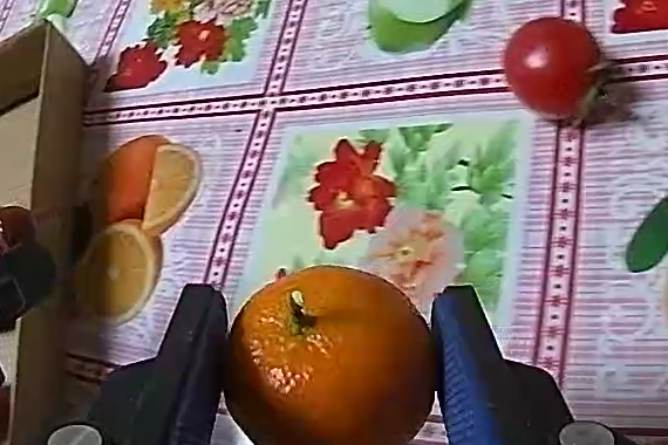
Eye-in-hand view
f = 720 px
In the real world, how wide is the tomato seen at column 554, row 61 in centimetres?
Approximately 3.4cm

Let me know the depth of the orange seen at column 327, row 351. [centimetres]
Approximately 10.6cm

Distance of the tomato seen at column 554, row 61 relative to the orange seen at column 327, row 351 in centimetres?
Approximately 13.9cm

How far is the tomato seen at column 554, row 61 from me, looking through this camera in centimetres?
Approximately 21.4cm

